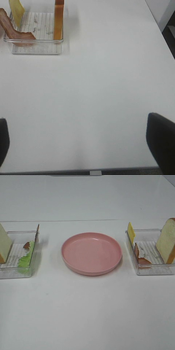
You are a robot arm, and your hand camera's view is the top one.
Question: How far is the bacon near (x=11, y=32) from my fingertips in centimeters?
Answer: 36.7

